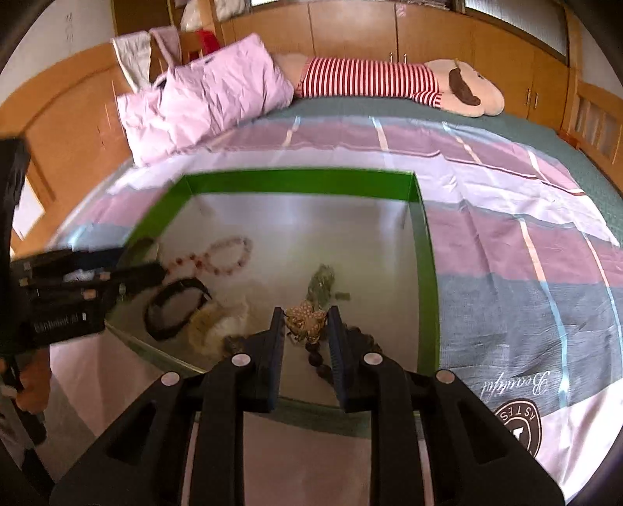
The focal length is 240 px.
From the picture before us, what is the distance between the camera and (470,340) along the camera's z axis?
0.527 feet

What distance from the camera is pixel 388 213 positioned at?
0.806 feet

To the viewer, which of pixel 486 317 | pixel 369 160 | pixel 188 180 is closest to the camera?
pixel 486 317

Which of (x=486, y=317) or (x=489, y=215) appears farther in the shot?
(x=489, y=215)

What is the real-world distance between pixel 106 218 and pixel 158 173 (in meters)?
0.171

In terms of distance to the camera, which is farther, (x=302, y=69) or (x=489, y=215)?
(x=302, y=69)

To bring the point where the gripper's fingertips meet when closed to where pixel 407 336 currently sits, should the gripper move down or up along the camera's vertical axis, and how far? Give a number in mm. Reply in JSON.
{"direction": "down", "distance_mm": 31}

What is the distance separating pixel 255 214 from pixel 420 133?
16.55 inches

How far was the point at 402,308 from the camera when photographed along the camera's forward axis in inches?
7.66

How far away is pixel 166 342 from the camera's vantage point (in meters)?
0.188

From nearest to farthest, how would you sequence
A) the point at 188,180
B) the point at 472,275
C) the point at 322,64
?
the point at 472,275 → the point at 188,180 → the point at 322,64

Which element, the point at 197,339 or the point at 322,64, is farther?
the point at 322,64

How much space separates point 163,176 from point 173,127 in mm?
169

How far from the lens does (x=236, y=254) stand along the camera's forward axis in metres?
0.260

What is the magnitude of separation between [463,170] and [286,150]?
337 mm

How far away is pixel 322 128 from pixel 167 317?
1.623 feet

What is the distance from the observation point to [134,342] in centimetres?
12.2

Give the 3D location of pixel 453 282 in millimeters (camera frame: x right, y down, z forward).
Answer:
(143, 28, 204)

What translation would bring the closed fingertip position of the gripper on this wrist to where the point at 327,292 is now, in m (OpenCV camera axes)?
(0.017, -0.002, 0.081)

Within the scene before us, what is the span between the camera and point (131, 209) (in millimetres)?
384

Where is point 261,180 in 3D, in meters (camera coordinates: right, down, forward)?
(-0.051, -0.082, 0.253)

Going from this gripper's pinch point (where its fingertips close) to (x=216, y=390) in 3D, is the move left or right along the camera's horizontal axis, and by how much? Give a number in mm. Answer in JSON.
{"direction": "left", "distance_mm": 28}

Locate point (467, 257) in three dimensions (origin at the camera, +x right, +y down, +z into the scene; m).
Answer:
(0.174, 0.003, 0.219)

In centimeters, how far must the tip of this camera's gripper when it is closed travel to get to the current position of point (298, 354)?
6.7

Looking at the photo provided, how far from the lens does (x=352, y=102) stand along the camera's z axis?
68.2cm

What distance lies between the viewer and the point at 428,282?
0.452 ft

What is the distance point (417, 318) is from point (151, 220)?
277 mm
